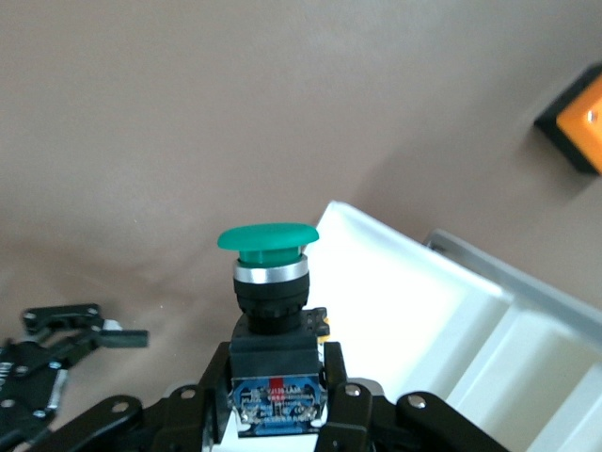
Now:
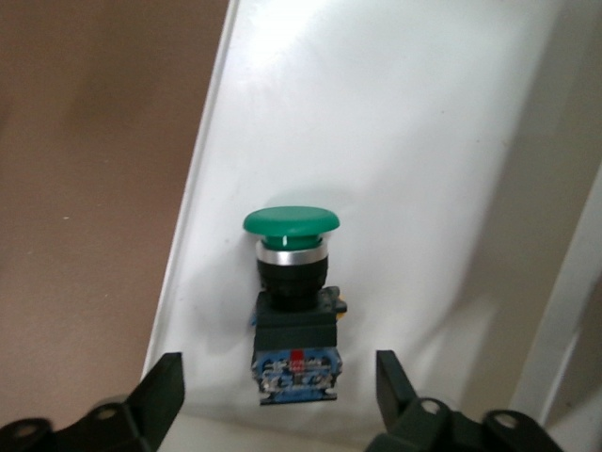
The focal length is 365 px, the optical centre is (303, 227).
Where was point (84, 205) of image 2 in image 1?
[175, 303]
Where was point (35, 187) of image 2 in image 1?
[148, 287]
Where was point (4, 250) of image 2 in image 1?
[120, 318]
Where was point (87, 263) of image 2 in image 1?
[169, 335]
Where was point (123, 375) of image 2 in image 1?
hidden
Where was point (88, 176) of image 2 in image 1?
[182, 287]
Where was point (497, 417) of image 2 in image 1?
on the gripper
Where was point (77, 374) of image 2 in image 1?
[148, 397]
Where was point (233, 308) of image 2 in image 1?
hidden
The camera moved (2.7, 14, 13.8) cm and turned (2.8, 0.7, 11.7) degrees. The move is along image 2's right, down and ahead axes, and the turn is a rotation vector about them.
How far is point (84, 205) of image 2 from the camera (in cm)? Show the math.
Match in image 1: (175, 303)
Lens distortion: small
With the camera's turn undone = (175, 303) rotated by (-2.8, -0.7, -11.7) degrees = (189, 347)
Disparity in y = 347 − 205 = 142 px
Pixels from centre = 347 − 227 = 120 px
Depth = (focal length × move down − pixels from centre × move ahead) / disparity = (365 × 14 − 120 × 13.8) / 142 = (5110 − 1656) / 142 = 3454 / 142 = 24.3 cm
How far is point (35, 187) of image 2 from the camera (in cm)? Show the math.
Match in image 1: (148, 287)
Lens distortion: small
With the camera's turn undone = (148, 287) rotated by (-2.8, -0.7, -11.7) degrees = (158, 337)
Disparity in y = 337 − 187 = 150 px
Pixels from centre = 337 − 227 = 110 px
Depth = (focal length × move down − pixels from centre × move ahead) / disparity = (365 × 14 − 110 × 13.8) / 150 = (5110 − 1518) / 150 = 3592 / 150 = 23.9 cm
